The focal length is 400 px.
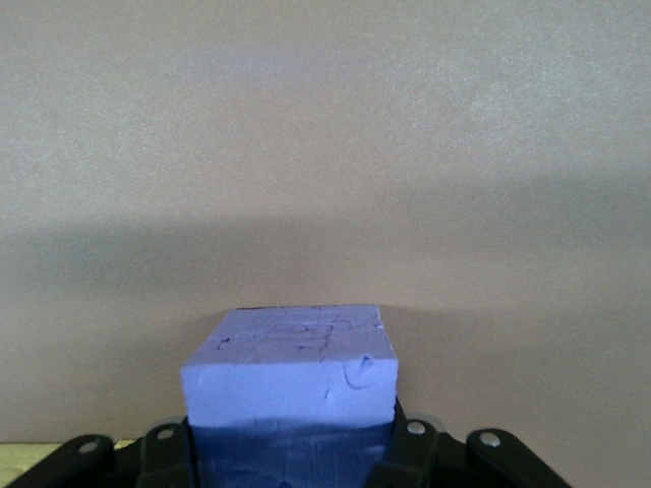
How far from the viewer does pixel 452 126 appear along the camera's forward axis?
0.152 metres

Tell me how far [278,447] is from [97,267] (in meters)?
0.111

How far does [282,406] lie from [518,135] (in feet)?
0.429

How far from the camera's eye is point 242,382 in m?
0.110

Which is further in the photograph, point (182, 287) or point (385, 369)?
point (182, 287)

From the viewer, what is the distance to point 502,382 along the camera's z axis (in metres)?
0.172

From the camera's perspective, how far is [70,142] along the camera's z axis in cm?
15.7

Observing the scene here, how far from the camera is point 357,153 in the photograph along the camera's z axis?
0.508 feet

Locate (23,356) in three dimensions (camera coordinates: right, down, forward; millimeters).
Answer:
(-137, 50, 176)

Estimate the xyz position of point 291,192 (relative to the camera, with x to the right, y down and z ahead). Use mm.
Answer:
(-15, -21, 158)

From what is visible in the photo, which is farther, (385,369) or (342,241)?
(342,241)

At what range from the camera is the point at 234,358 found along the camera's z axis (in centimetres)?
11.3

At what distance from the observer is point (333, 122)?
153 mm

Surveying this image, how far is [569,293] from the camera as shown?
16.3cm

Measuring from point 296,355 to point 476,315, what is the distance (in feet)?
0.291

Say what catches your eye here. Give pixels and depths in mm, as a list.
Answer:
- purple cube (289, 382): 110 mm

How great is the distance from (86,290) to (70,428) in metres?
0.069
